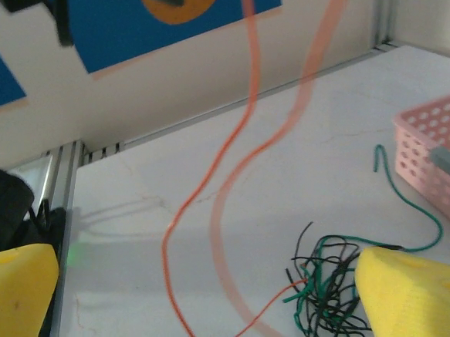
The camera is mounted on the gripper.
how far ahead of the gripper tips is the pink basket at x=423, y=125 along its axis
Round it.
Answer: 25cm
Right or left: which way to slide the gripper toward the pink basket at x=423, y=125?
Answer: right
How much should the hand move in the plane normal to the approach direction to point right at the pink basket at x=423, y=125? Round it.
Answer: right by 25cm, down by 5cm
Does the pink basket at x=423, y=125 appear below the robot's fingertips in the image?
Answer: no
